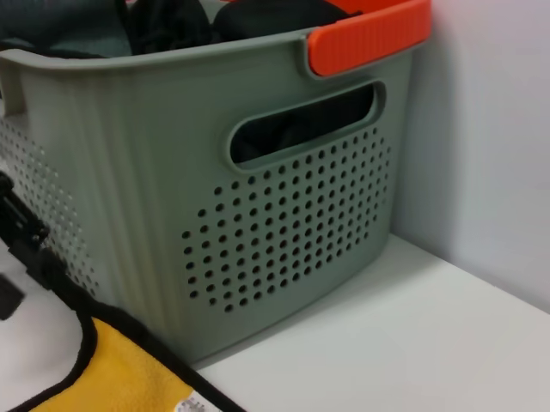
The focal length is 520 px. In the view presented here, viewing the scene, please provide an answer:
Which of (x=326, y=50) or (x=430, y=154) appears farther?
(x=430, y=154)

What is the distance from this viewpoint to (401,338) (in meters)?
0.34

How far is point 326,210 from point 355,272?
8.1 centimetres

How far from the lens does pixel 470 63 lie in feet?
1.13

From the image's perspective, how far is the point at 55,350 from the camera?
33.6 centimetres

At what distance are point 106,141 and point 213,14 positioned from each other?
13.27 inches

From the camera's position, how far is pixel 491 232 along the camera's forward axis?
1.233ft

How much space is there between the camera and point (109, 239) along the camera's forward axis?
0.27 m

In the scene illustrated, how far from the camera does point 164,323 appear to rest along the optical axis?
299 mm

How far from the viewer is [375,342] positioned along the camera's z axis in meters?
0.34

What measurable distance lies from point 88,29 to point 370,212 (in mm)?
260

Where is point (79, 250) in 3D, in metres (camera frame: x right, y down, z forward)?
(-0.117, 0.025, 0.305)

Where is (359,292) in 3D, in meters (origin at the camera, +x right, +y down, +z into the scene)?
(0.058, 0.063, 0.384)

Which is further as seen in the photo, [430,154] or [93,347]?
[430,154]

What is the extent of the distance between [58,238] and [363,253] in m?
0.21

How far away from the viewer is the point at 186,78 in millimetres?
233

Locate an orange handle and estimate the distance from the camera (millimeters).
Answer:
(369, 36), 284 millimeters

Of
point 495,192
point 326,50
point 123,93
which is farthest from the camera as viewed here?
point 495,192
